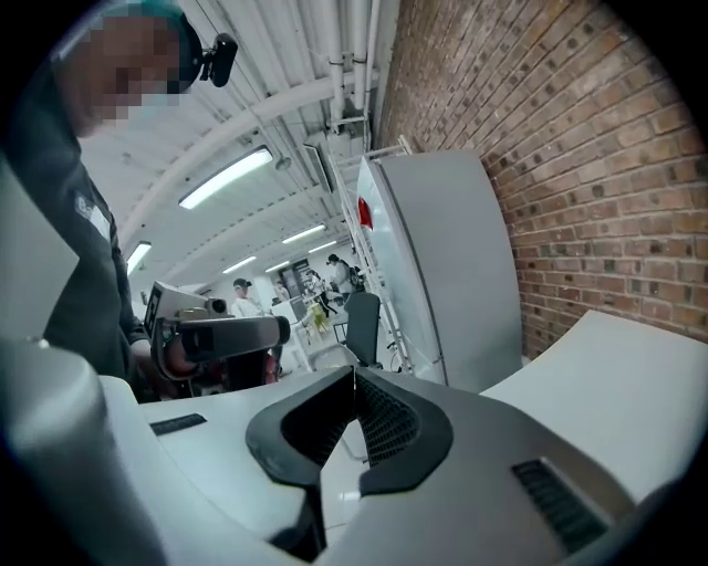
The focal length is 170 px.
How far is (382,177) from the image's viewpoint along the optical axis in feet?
1.761

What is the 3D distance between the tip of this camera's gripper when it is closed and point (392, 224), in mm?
528

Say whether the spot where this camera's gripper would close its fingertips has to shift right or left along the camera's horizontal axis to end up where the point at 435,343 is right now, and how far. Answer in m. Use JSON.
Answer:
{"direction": "right", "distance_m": 0.328}

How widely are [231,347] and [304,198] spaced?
3.166 meters

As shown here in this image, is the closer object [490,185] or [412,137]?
[490,185]

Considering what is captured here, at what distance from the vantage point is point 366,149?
65.66 inches

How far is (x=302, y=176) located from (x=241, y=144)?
1.128m

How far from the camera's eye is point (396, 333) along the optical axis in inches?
46.24

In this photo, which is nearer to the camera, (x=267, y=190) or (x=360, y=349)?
(x=360, y=349)

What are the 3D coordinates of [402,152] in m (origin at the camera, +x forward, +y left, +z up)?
(1.048, -0.368, 1.003)

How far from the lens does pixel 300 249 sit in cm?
366.6

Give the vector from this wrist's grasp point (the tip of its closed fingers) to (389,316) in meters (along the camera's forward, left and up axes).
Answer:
(1.045, -0.263, -0.179)

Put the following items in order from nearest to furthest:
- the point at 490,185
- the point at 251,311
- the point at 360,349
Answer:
the point at 490,185 < the point at 360,349 < the point at 251,311

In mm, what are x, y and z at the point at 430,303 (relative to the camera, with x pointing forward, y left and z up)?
(586, -287, -73)

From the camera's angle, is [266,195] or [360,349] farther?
[266,195]

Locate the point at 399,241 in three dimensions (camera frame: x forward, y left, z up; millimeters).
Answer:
(553, -159, 146)

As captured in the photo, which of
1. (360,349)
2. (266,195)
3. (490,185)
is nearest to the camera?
(490,185)

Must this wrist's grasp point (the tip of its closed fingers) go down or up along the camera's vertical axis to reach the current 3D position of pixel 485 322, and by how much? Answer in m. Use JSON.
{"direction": "down", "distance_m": 0.112}

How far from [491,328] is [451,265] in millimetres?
364

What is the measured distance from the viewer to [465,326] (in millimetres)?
599

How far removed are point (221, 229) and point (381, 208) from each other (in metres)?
3.440

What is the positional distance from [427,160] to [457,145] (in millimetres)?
421

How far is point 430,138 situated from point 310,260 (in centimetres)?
315.1

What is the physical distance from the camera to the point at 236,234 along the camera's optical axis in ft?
9.158

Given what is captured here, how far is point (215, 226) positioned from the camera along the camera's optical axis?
2441 millimetres

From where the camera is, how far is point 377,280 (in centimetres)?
109.9

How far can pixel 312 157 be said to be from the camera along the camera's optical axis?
168.8 centimetres
